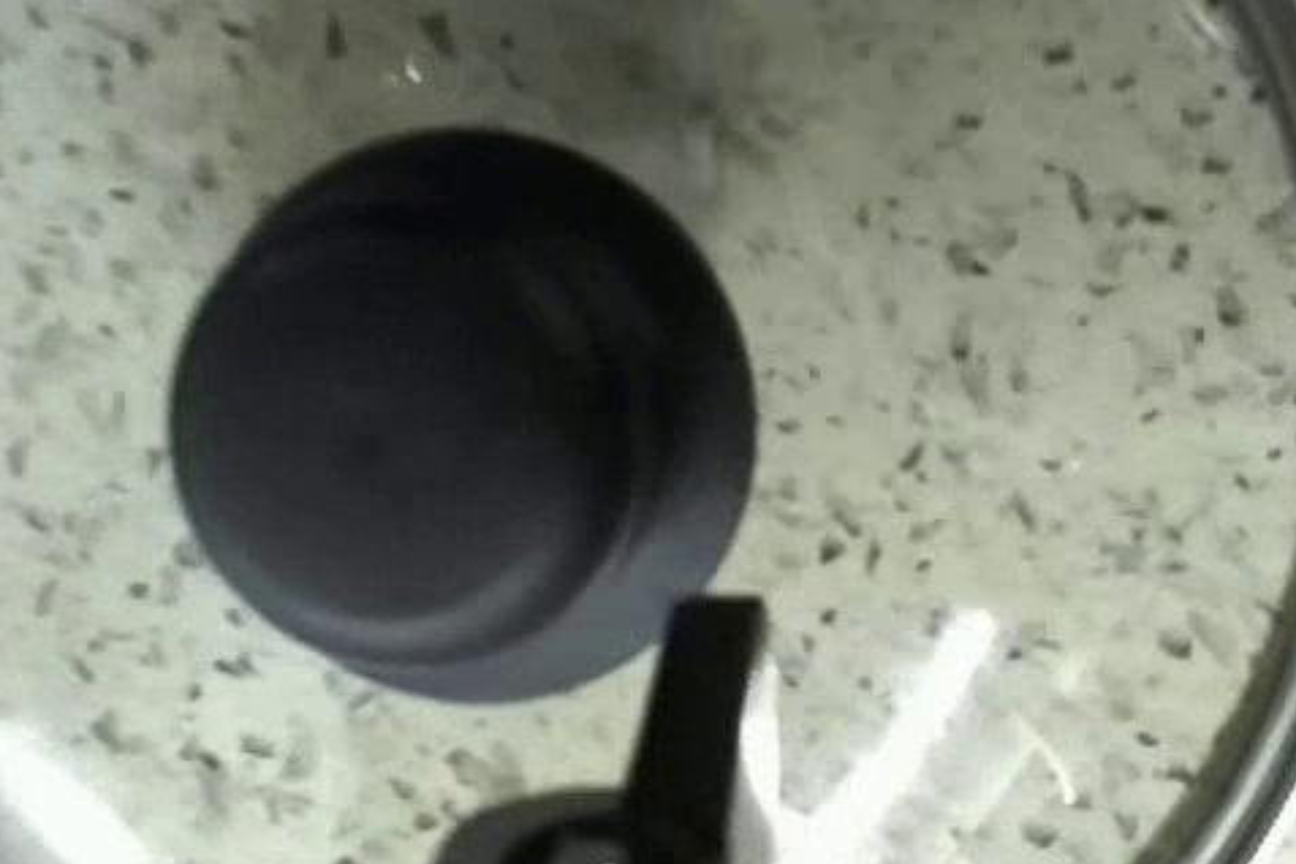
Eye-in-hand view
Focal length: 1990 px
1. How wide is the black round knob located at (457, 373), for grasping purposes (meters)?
About 0.053 meters.
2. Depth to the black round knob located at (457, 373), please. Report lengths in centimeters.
About 17.5 centimeters.
